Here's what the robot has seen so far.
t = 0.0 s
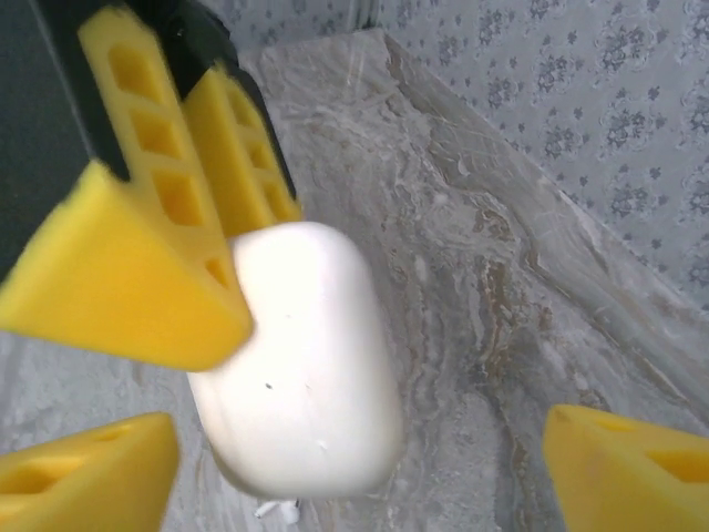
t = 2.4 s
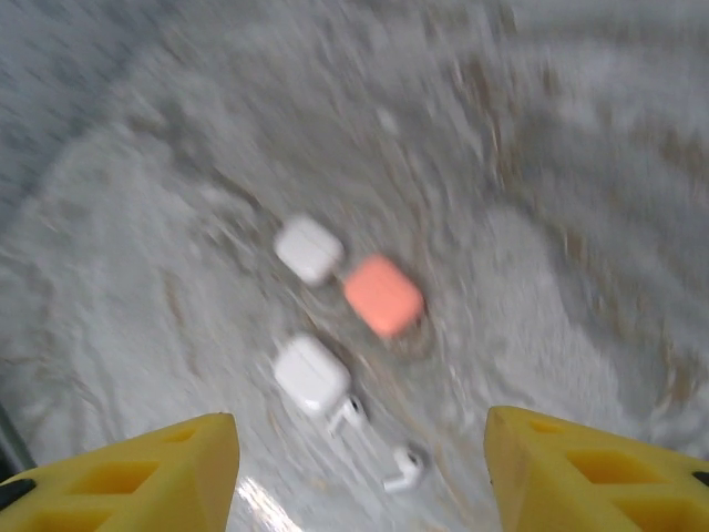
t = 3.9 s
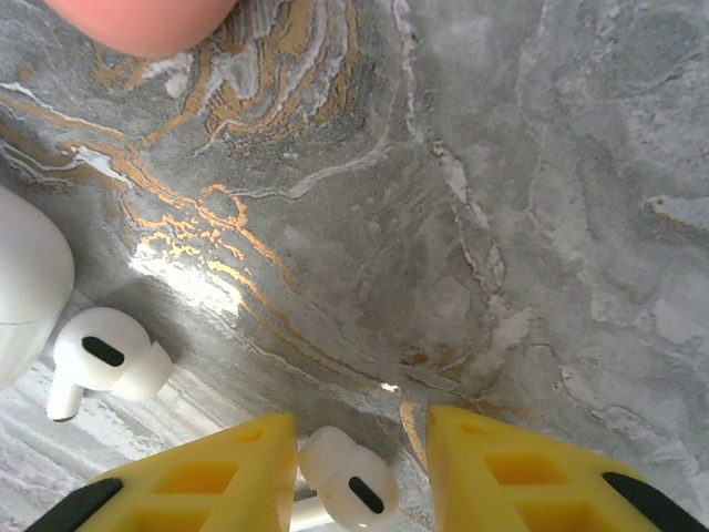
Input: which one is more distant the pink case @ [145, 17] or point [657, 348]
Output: point [657, 348]
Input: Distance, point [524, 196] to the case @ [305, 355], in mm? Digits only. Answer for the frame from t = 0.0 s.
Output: 531
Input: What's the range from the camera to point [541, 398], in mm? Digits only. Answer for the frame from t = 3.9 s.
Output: 89
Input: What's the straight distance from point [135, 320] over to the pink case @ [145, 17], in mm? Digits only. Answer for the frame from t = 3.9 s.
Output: 57
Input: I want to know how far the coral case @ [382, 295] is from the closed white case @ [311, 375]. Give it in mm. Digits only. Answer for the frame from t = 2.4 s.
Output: 77
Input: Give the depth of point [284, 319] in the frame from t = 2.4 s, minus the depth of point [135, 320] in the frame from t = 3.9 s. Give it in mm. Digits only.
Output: 274
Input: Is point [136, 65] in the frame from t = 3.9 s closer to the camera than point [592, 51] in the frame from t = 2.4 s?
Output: Yes.
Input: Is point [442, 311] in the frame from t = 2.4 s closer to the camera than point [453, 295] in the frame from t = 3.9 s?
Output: No.
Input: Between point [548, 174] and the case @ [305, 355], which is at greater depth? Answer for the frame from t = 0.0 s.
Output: point [548, 174]
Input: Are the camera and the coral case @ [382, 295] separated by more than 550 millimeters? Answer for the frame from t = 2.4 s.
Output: No.
